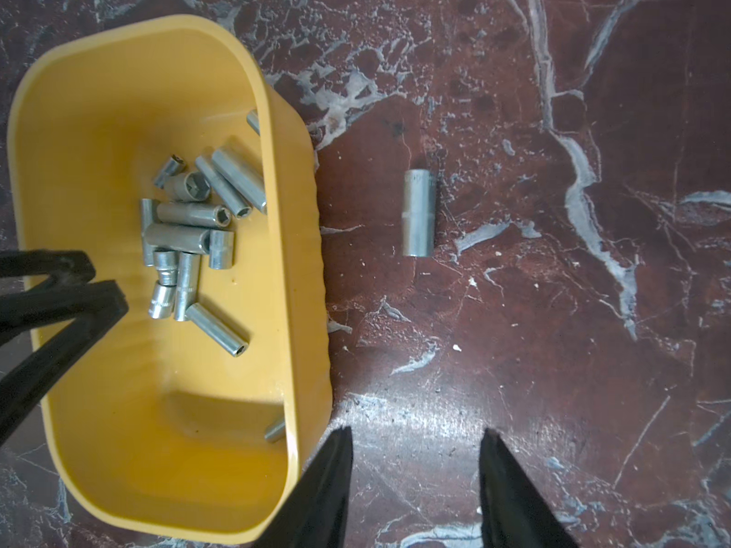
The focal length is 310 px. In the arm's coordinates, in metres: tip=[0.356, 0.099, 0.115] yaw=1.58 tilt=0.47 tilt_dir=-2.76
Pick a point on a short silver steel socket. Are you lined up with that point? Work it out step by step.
Short silver steel socket: pixel (200, 316)
Where the gripper would land: (443, 350)
Error right in the image: about -0.170 m
Error up in the image: about 0.017 m
Image right, in the arm's axes = (cos(yaw), sin(yaw)) = (cos(1.58), sin(1.58)) = (-0.009, 1.000)
Image up, in the arm's axes = (-sin(yaw), cos(yaw)) = (-1.000, -0.009)
Move = error right * image right + error up * image up = -0.170 * (-0.009, 1.000) + 0.017 * (-1.000, -0.009) = (-0.015, -0.170) m
Target = tip + move = (0.356, 0.099) + (-0.015, -0.170) = (0.341, -0.071) m
Distance to move = sqrt((-0.015)^2 + (-0.170)^2) = 0.171 m
Lined up (within 0.02 m)? 0.171 >= 0.02, so no
